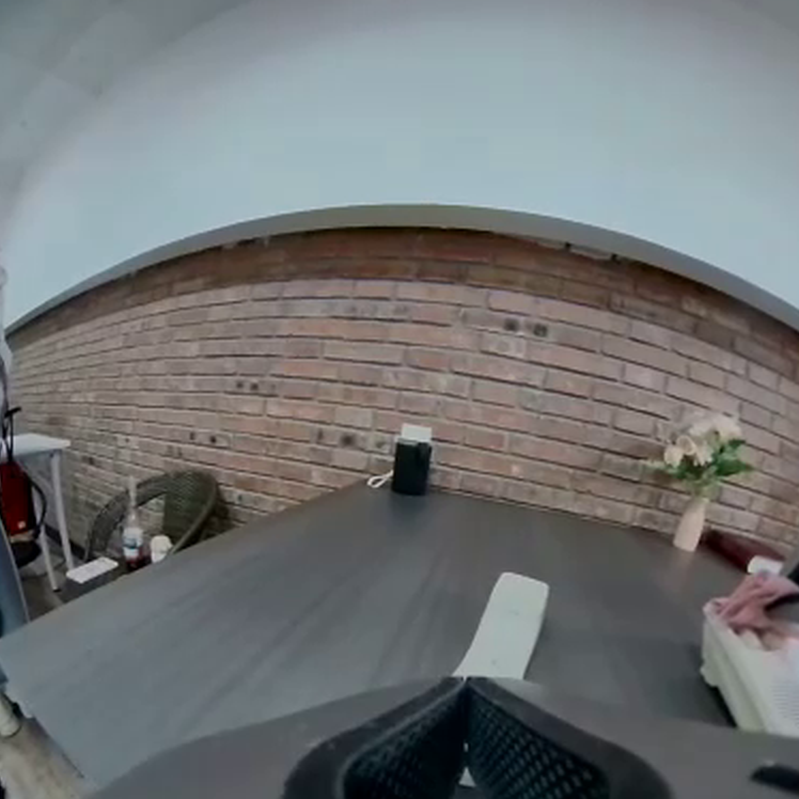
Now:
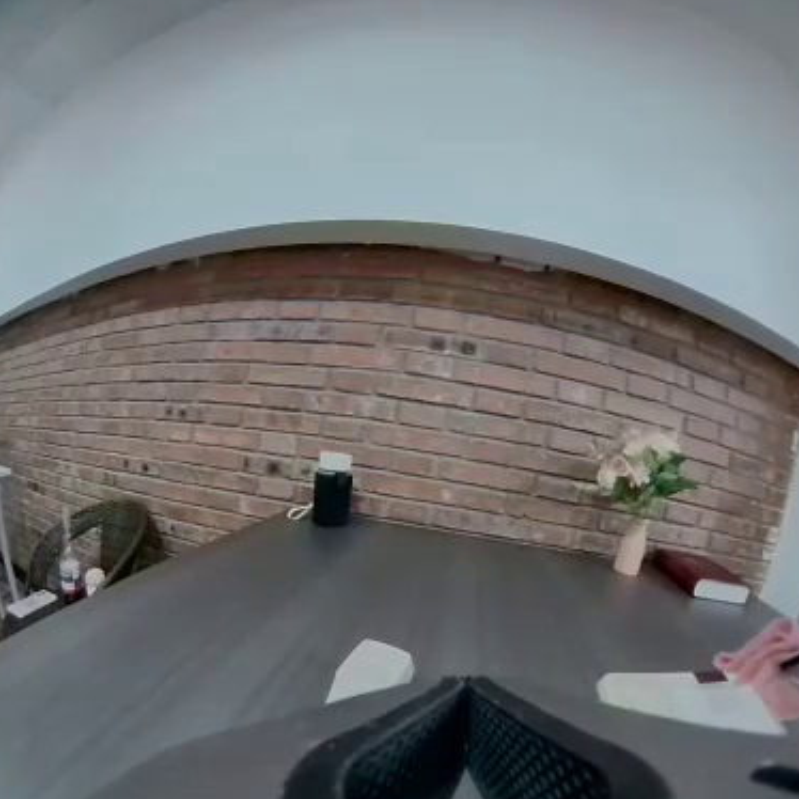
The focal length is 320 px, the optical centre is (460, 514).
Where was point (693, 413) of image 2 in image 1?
[748, 400]
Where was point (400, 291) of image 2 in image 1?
[475, 274]
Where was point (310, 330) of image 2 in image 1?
[387, 308]
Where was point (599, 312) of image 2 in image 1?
[662, 301]
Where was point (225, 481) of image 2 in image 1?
[297, 453]
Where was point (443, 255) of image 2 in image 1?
[515, 241]
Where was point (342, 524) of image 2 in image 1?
[420, 494]
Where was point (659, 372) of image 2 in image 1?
[717, 360]
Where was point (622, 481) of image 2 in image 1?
[687, 460]
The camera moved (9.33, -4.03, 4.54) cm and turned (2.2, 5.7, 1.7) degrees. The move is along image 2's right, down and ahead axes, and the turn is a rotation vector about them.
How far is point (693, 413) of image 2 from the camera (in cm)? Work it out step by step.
In image 1: (748, 400)
Lens distortion: too large to triangulate
Estimated depth ≈ 72.1 cm
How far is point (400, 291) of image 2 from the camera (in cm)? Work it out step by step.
In image 1: (475, 274)
Lens distortion: too large to triangulate
Estimated depth ≈ 68.2 cm
